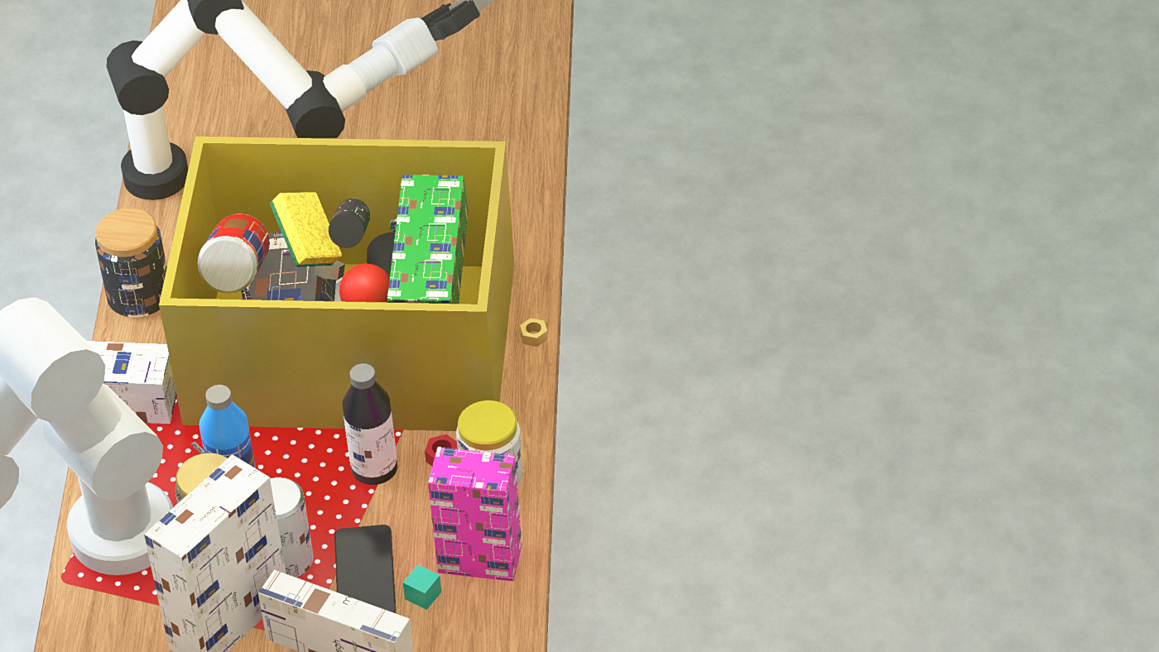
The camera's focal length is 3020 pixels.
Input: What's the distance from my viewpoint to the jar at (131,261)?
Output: 388 cm.
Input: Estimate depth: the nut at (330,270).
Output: 380 cm.
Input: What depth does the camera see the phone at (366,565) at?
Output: 365 cm.
